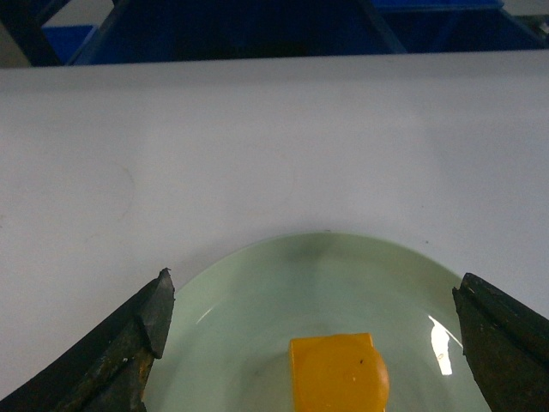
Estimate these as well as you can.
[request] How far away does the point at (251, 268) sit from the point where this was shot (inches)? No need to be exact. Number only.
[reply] 7
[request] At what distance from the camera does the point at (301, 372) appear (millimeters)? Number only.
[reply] 98
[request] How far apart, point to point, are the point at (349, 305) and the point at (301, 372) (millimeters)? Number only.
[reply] 71
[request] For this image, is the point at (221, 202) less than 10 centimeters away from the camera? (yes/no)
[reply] no
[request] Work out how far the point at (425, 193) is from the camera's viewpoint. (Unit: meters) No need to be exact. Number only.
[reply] 0.21
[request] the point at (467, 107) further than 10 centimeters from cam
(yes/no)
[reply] yes
